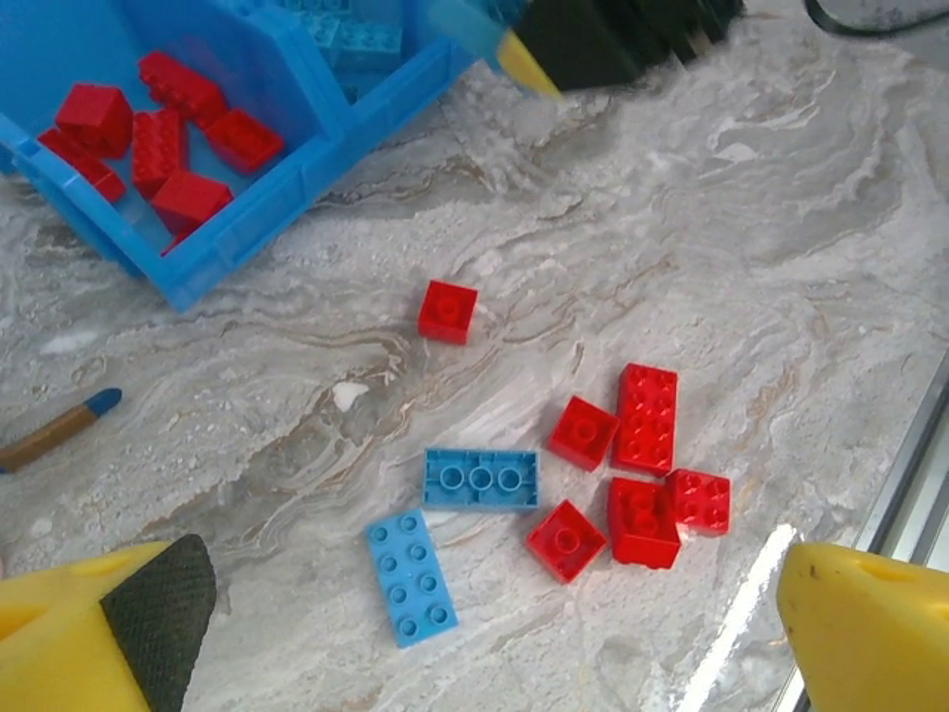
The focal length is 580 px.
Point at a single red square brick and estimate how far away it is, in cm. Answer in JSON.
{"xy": [447, 312], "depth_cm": 36.8}
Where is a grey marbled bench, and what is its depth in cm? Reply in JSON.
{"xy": [773, 238], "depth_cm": 43.5}
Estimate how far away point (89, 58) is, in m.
0.434
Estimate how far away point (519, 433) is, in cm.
35.7
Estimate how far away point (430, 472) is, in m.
0.329
